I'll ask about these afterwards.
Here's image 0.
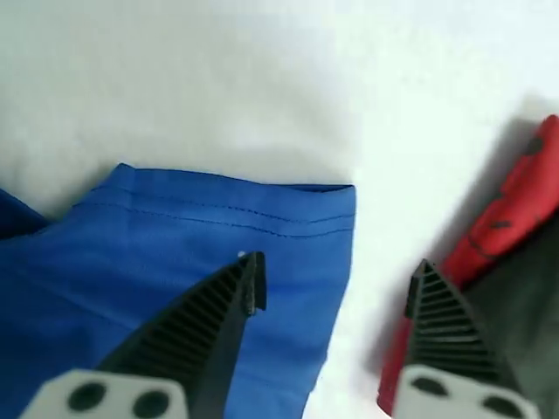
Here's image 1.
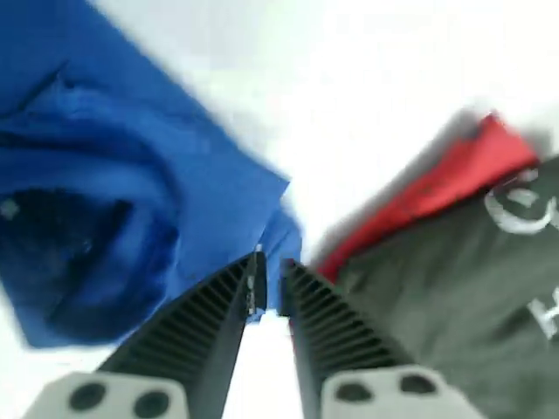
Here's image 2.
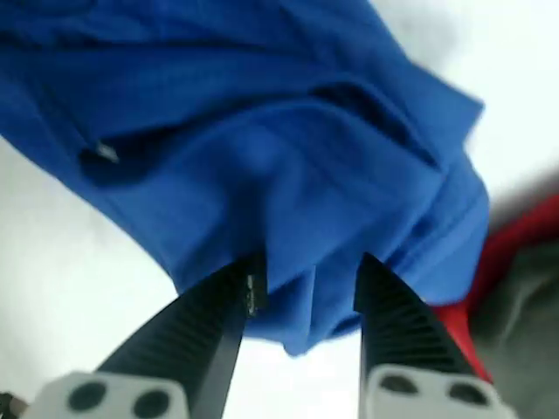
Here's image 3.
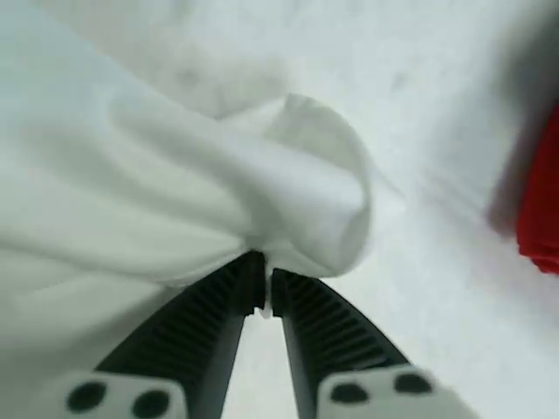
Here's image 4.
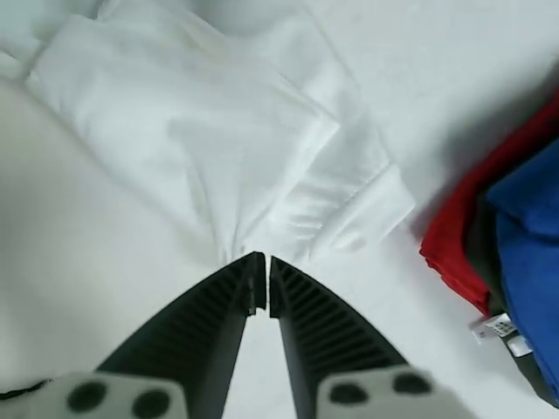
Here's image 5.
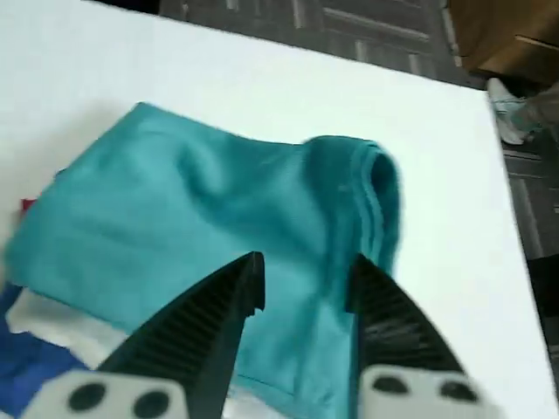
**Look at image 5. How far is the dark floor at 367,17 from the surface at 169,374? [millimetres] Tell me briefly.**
Looks like 1484 mm.

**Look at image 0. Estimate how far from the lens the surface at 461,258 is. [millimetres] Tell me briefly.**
168 mm from the camera.

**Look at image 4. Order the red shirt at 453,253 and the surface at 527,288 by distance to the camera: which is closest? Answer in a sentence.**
It looks like the surface at 527,288 is nearer.

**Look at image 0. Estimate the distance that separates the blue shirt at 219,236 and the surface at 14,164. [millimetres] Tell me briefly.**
Approximately 88 mm.

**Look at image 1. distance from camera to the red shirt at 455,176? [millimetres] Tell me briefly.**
Around 182 mm.

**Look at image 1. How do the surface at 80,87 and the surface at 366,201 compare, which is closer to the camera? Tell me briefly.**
The surface at 80,87, it seems.

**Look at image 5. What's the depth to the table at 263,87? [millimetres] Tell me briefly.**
Depth: 331 mm.

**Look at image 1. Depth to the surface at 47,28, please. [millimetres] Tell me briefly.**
Somewhere near 161 mm.

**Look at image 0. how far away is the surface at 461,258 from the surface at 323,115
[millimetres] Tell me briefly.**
83 mm or so.

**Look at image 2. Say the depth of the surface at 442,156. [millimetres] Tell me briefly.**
Roughly 117 mm from the viewpoint.

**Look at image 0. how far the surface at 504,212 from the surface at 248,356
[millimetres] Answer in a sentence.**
That's roughly 128 mm.

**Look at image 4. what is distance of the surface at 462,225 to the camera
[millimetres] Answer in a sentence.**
The depth is 207 mm.

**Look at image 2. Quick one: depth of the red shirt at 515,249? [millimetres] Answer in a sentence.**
The red shirt at 515,249 sits about 143 mm away.

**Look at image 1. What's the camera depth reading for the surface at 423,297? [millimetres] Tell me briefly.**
Estimated at 179 mm.

